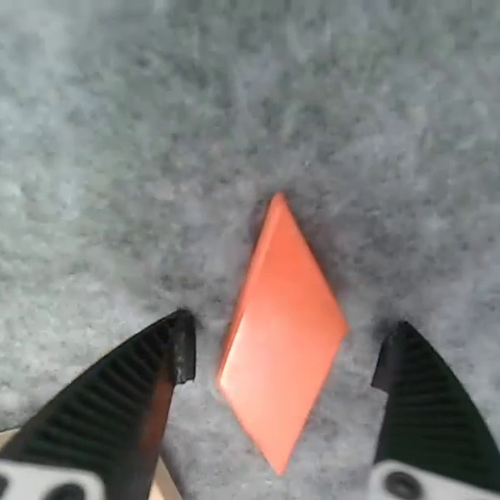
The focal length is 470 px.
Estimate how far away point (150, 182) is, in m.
0.103
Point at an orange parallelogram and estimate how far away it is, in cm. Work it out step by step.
Position in the image: (289, 327)
Opposite edges: (233, 318), (336, 352)
Span in the image = sqrt((336 - 233)^2 + (352 - 318)^2) = 108 px
Actual span: about 2.5 cm
Depth = focal length * actual span / span in the image = 470 * 2.5 / 108 = 10.9 cm
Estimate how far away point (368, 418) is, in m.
0.126
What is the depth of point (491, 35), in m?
0.089
